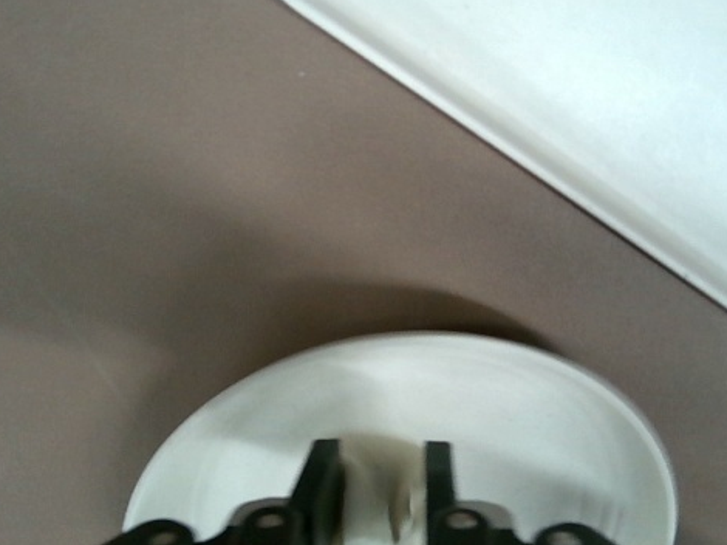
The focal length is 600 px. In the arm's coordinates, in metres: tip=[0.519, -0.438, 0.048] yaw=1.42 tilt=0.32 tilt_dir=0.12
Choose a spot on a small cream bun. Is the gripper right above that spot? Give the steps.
Small cream bun: at (379, 511)
Going straight down, the gripper lands at: (380, 499)
Gap right in the image ≈ 0.000 m
Gap up in the image ≈ 0.003 m
Image right, in the arm's axes = (cos(yaw), sin(yaw)) = (cos(1.42), sin(1.42)) = (0.150, 0.989)
Image up, in the arm's axes = (-sin(yaw), cos(yaw)) = (-0.989, 0.150)
Move = gap right × image right + gap up × image up = 0.000 × (0.150, 0.989) + 0.003 × (-0.989, 0.150) = (-0.003, 0.000) m
Target = tip + move = (0.519, -0.438) + (-0.003, 0.000) = (0.516, -0.438) m
Length of the move = √((-0.003)² + 0.000²) = 0.003 m
Lined up (within 0.02 m)? 0.003 < 0.02, so yes
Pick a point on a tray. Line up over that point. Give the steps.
Tray: at (614, 65)
Going straight down, the gripper lands at: (380, 499)
Gap right in the image ≈ 0.071 m
Gap up in the image ≈ 0.109 m
Image right, in the arm's axes = (cos(yaw), sin(yaw)) = (cos(1.42), sin(1.42)) = (0.150, 0.989)
Image up, in the arm's axes = (-sin(yaw), cos(yaw)) = (-0.989, 0.150)
Move = gap right × image right + gap up × image up = 0.071 × (0.150, 0.989) + 0.109 × (-0.989, 0.150) = (-0.097, 0.087) m
Target = tip + move = (0.519, -0.438) + (-0.097, 0.087) = (0.422, -0.351) m
Length of the move = √((-0.097)² + 0.087²) = 0.130 m
Lined up to begin with (within 0.02 m)? 0.130 ≥ 0.02, so no
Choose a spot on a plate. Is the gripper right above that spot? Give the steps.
Plate: at (537, 406)
Going straight down, the gripper lands at: (380, 499)
Gap right in the image ≈ 0.050 m
Gap up in the image ≈ 0.010 m
Image right, in the arm's axes = (cos(yaw), sin(yaw)) = (cos(1.42), sin(1.42)) = (0.150, 0.989)
Image up, in the arm's axes = (-sin(yaw), cos(yaw)) = (-0.989, 0.150)
Move = gap right × image right + gap up × image up = 0.050 × (0.150, 0.989) + 0.010 × (-0.989, 0.150) = (-0.002, 0.051) m
Target = tip + move = (0.519, -0.438) + (-0.002, 0.051) = (0.517, -0.387) m
Length of the move = √((-0.002)² + 0.051²) = 0.051 m
Lined up (within 0.02 m)? 0.051 ≥ 0.02, so no
